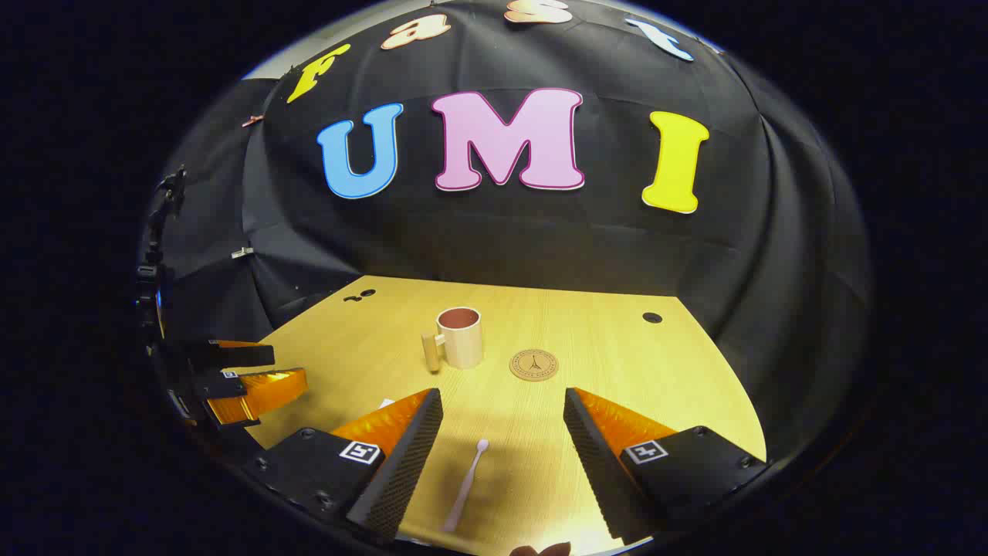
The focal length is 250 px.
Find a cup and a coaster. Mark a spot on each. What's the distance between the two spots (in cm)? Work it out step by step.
Cup: at (458, 321), depth ≈ 43.8 cm
Coaster: at (533, 364), depth ≈ 41.8 cm
Gap in the image plane ≈ 15.9 cm
Depth gap = 43.8 - 41.8 = 2.0 cm
Straight-line distance = sqrt(gap in the image plane^2 + depth gap^2) = sqrt(15.9^2 + 2.0^2) = 16.0 cm
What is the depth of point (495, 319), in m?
0.575
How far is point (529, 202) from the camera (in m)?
0.578
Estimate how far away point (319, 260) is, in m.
0.797
